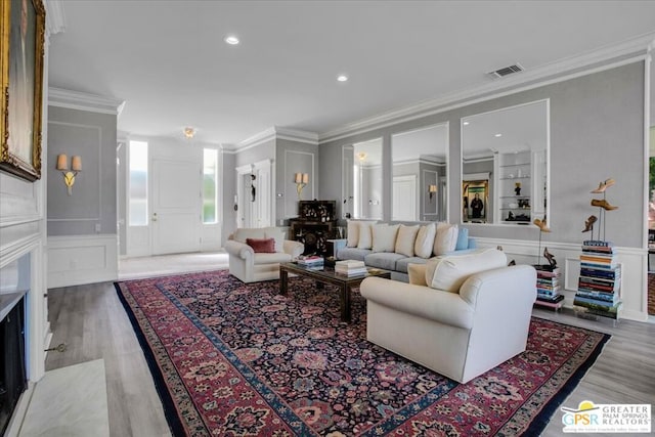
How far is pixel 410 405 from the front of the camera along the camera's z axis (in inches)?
74.6

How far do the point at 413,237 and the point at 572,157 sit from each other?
2.12 metres

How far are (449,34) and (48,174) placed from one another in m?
5.54

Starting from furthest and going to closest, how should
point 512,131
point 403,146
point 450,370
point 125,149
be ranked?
point 125,149, point 403,146, point 512,131, point 450,370

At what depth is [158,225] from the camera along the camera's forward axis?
8.05 m

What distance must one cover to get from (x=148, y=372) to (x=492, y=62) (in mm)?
4637

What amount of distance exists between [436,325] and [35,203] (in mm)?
2720

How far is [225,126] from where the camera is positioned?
6918mm

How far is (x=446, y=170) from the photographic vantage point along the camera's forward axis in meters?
5.16

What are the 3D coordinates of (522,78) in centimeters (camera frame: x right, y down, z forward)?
(249, -179, 422)

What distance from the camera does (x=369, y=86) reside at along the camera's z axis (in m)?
4.73

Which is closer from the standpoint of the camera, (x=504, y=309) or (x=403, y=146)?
(x=504, y=309)

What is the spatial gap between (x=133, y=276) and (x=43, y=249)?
329 centimetres

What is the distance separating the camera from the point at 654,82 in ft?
13.3

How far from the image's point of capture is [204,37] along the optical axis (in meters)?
3.36

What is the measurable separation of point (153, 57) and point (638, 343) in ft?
18.3

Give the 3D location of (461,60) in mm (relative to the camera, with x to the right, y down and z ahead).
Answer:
(1569, -1851, 3883)

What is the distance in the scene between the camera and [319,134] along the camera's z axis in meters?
7.59

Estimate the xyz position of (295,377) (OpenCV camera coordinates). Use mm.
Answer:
(-218, 1073, 2236)

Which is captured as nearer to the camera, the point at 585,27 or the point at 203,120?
the point at 585,27

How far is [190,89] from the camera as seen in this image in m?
4.80

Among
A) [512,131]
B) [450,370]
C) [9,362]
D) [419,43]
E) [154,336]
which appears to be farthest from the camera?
[512,131]

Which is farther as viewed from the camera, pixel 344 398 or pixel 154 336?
pixel 154 336
